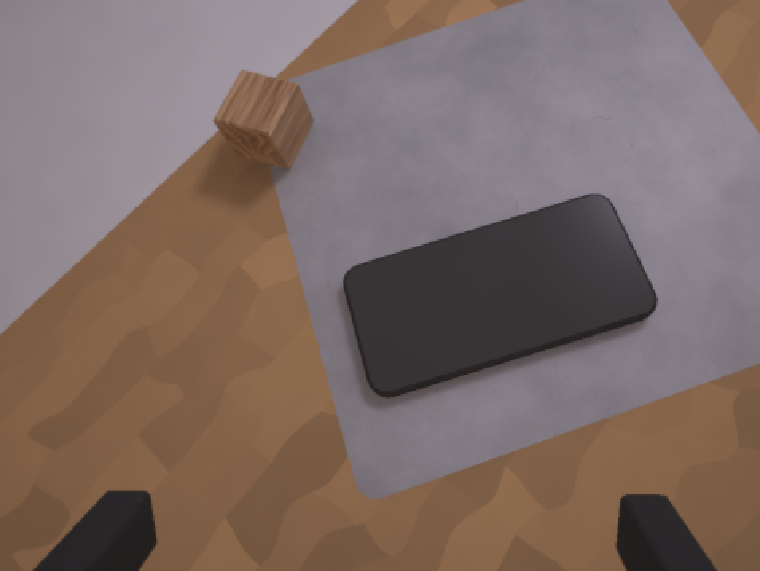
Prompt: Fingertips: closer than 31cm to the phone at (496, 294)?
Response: Yes

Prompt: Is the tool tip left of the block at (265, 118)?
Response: No

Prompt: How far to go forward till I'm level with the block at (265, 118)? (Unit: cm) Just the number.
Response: 19.5

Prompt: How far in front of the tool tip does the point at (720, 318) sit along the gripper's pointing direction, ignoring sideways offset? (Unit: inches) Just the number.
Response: 6.0

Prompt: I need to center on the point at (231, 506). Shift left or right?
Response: left

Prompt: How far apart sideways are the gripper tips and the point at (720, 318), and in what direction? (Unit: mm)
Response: 151 to the right

